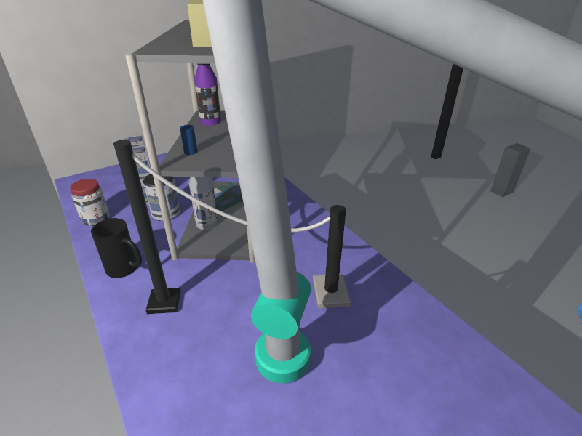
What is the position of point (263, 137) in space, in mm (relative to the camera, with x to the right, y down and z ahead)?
(-30, -88, 429)

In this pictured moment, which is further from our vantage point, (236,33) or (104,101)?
(104,101)

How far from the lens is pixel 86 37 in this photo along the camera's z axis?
1.121 meters

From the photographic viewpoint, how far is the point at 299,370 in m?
0.640

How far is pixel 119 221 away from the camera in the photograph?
840 mm

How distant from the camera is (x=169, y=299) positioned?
780 millimetres

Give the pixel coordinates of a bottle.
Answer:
[206, 195]

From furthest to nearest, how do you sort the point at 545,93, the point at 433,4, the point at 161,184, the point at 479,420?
the point at 161,184 → the point at 479,420 → the point at 545,93 → the point at 433,4

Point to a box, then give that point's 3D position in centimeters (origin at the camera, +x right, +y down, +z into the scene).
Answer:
(227, 196), at (-17.0, -5.7, 104.5)

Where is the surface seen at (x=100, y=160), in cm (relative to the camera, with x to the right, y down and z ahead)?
(-63.8, -19.3, 131.1)

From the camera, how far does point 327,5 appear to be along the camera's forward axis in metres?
0.355

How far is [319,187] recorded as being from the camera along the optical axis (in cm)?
293.4

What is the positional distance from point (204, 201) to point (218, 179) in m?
0.283

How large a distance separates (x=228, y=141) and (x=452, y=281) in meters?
1.693

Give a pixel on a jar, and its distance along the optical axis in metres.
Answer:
(89, 201), 0.957 metres

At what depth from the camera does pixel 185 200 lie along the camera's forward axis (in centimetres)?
110.2

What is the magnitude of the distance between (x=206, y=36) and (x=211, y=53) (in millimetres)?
53

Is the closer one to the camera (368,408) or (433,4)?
(433,4)

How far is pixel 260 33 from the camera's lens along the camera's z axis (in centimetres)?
38.0

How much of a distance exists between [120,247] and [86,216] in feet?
0.779

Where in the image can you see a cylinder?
(188, 139)
